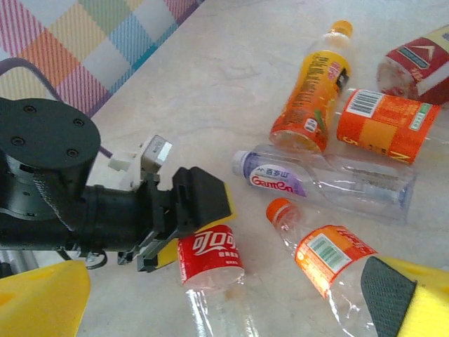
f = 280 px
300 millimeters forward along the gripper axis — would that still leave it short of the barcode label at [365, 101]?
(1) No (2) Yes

1

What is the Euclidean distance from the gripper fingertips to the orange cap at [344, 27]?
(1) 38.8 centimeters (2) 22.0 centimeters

1

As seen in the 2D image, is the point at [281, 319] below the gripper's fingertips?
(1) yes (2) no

1

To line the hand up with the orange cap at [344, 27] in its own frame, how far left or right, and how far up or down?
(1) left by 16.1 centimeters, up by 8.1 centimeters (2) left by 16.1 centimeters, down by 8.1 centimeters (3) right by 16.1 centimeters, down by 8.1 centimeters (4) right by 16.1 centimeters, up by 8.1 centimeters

4

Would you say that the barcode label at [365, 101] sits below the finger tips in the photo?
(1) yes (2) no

2

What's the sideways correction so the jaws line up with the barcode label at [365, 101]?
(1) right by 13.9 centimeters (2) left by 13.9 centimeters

1

